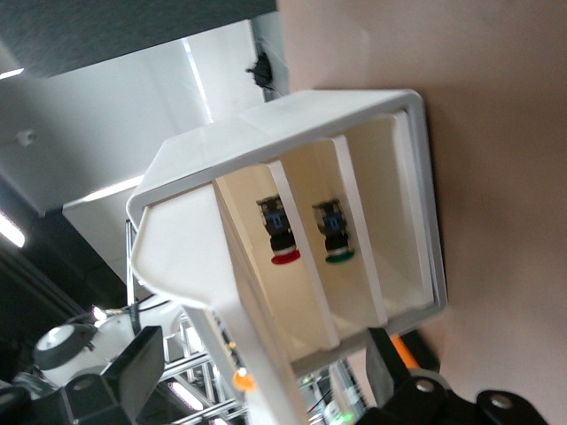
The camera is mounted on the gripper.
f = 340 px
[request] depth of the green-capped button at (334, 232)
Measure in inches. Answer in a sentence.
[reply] The z-distance from the camera to the green-capped button at (334, 232) is 16.9 inches.
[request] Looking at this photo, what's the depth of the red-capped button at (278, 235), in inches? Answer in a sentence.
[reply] Measured from the camera, the red-capped button at (278, 235) is 15.7 inches away.
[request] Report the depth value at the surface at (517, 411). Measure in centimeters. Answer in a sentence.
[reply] The distance from the camera to the surface at (517, 411) is 9.3 centimeters.
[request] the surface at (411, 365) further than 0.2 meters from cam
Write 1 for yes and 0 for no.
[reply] 1
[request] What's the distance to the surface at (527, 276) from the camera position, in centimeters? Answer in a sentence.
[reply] Along the camera's viewing axis, the surface at (527, 276) is 28.5 centimeters out.
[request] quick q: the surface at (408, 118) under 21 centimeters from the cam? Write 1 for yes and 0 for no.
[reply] 0
